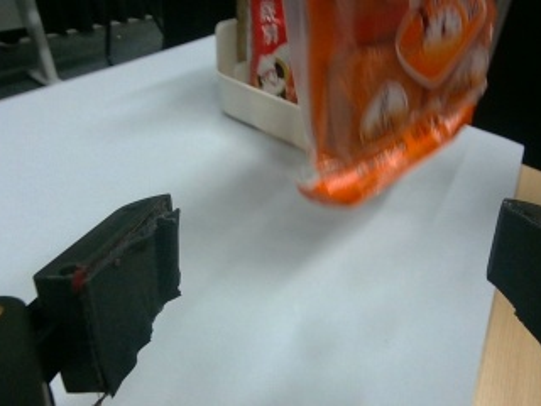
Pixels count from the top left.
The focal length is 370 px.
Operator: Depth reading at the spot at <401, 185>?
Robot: 36.2 cm.
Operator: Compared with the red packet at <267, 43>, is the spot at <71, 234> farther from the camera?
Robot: No.
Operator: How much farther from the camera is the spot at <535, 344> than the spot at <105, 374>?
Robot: 18.0 cm.
